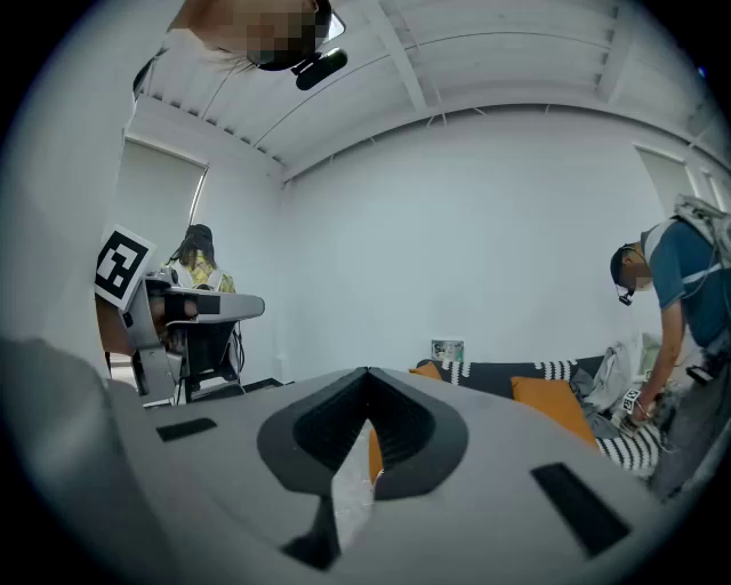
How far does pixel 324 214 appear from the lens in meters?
1.746

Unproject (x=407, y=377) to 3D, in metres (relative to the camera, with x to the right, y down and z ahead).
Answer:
(0.023, 0.052, 0.092)

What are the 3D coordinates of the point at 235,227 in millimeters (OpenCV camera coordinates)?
(-1463, -673, 1584)

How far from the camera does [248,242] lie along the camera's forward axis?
5.625 feet

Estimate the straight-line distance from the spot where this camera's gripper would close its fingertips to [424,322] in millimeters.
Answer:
1165

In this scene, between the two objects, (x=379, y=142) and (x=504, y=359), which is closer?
(x=504, y=359)

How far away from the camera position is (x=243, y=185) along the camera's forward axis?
1.607 metres

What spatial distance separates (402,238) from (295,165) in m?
1.831

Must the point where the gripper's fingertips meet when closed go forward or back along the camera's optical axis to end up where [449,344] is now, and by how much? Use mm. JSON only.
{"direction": "forward", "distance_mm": 940}

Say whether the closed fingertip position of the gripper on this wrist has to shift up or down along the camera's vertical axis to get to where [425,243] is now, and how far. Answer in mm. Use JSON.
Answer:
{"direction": "up", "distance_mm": 384}

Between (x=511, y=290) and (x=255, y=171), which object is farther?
(x=255, y=171)

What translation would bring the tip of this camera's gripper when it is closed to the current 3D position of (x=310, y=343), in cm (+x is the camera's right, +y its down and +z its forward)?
(-58.6, 51.5, 157.8)

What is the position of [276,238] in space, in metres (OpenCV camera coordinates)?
(-1.166, -0.647, 2.024)

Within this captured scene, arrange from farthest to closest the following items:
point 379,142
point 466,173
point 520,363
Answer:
point 379,142 > point 466,173 > point 520,363

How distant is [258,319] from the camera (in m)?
1.775

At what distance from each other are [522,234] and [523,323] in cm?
58.8

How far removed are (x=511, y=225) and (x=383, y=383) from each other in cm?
136.9

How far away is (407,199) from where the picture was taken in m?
1.316

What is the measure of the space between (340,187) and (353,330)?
1.468 m

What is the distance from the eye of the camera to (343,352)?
1487mm

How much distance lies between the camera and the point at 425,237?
1.223 m

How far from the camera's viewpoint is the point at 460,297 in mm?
1074

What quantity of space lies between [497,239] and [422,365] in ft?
3.321

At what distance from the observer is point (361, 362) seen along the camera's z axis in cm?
139.1

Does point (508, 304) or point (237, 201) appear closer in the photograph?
point (508, 304)

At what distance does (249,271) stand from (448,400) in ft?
7.121

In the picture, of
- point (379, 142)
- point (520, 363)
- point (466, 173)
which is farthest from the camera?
point (379, 142)
